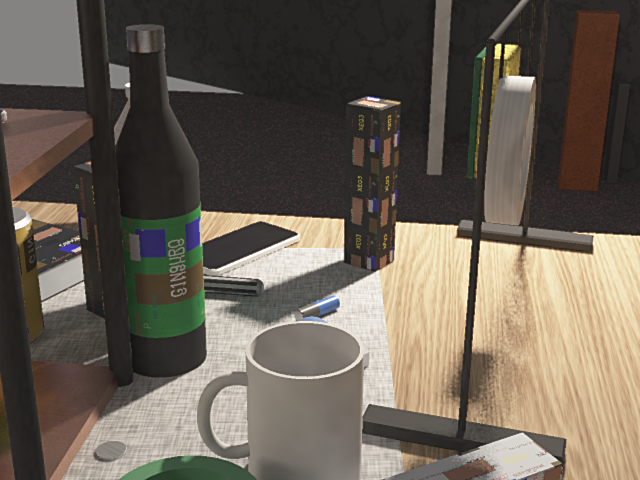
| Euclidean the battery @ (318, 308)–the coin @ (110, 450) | 11.1 inches. |
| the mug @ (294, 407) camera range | 25.3 inches. |
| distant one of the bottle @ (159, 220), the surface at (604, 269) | The surface at (604, 269). |
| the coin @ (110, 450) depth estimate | 28.8 inches. |
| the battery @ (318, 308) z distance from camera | 37.0 inches. |
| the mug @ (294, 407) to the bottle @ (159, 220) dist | 8.8 inches. |
